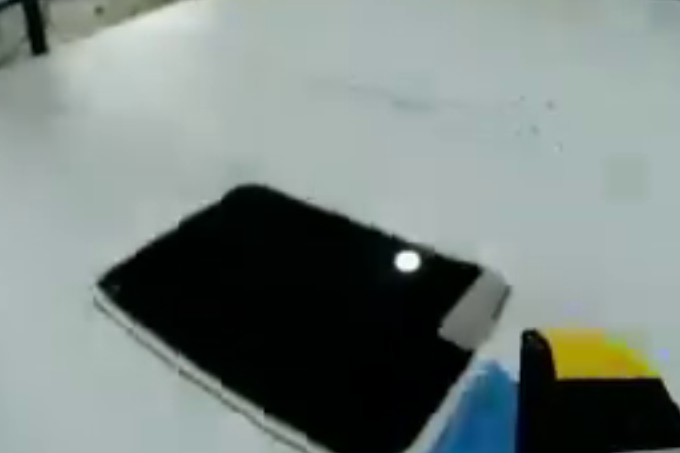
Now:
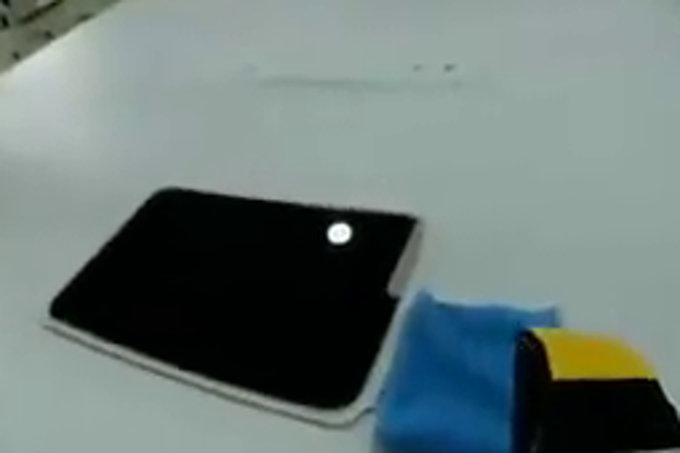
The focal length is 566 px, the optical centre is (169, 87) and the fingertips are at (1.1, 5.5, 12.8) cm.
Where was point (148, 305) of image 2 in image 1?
[202, 304]
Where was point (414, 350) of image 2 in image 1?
[470, 423]
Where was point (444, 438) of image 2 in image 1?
out of view
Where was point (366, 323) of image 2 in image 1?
[426, 379]
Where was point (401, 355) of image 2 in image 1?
[455, 425]
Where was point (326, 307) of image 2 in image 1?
[386, 350]
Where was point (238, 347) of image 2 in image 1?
[286, 374]
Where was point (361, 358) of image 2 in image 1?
[413, 417]
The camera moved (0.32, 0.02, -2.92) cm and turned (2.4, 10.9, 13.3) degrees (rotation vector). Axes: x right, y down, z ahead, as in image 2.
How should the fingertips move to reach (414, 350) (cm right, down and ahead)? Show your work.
In image 1: (470, 423)
Lens distortion: too large to triangulate
Estimated depth ~ 24.5 cm
Right of the camera ~ 12.4 cm
Down from the camera ~ 13.4 cm
From the fingertips = (right, down, depth) - fingertips = (12.4, 13.4, 24.5) - (1.1, 5.5, 12.8) = (11.3, 7.9, 11.7) cm
Between the fingers? no
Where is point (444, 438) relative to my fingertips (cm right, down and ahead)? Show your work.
In image 1: out of view, so can't triangulate
Estimated depth ~ 19.8 cm
Right of the camera ~ 12.4 cm
Down from the camera ~ 16.0 cm
From the fingertips = (right, down, depth) - fingertips = (12.4, 16.0, 19.8) - (1.1, 5.5, 12.8) = (11.3, 10.5, 7.0) cm
Between the fingers? no
